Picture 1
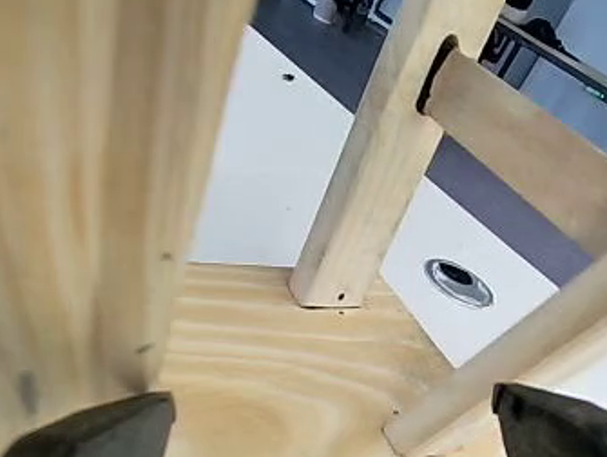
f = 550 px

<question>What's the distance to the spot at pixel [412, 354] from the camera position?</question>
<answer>around 24.9 centimeters</answer>
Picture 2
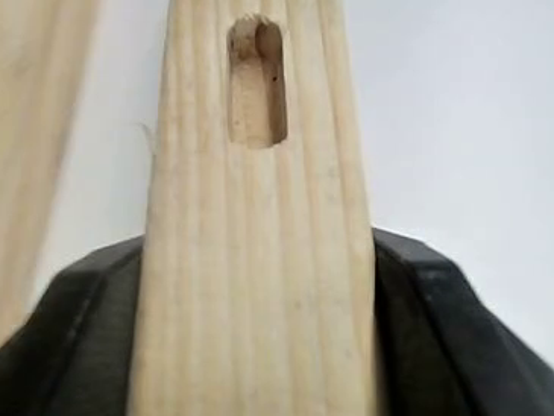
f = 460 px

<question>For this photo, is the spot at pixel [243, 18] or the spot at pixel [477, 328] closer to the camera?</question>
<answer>the spot at pixel [477, 328]</answer>
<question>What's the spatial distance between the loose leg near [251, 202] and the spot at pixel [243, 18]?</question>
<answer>around 4.2 centimeters</answer>
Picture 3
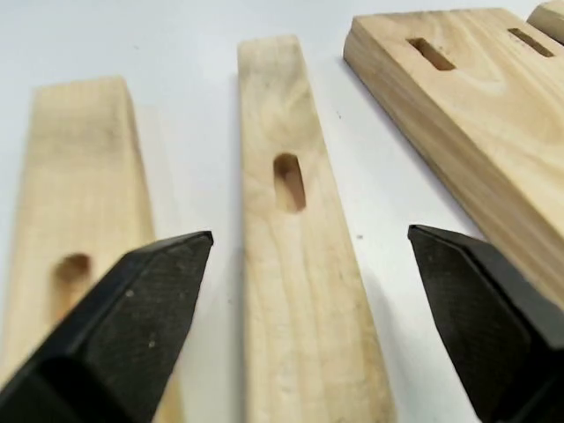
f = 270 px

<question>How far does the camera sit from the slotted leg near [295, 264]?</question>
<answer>around 9.9 centimeters</answer>
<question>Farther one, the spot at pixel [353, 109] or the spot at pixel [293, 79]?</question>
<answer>the spot at pixel [353, 109]</answer>
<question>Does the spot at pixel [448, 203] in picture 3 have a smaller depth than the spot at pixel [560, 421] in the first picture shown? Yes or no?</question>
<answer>no</answer>
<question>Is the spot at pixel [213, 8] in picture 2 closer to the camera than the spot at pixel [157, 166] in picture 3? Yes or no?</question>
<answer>yes</answer>
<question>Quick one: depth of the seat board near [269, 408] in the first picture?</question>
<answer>around 19.7 centimeters</answer>
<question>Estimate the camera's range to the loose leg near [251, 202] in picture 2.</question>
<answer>around 7.7 centimeters</answer>
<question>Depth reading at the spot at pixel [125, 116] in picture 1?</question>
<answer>around 7.8 centimeters</answer>
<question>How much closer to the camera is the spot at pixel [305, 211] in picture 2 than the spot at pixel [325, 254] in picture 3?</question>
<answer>2.5 centimeters</answer>
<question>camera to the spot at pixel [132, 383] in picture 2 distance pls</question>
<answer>around 7.1 centimeters</answer>
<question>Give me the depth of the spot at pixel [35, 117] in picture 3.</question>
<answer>around 12.9 centimeters</answer>
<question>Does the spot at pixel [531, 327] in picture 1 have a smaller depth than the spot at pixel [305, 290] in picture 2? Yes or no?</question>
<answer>no</answer>
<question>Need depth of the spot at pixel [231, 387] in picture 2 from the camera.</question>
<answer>around 6.8 centimeters</answer>
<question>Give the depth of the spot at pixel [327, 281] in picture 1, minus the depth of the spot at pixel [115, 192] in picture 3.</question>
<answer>13.6 centimeters</answer>
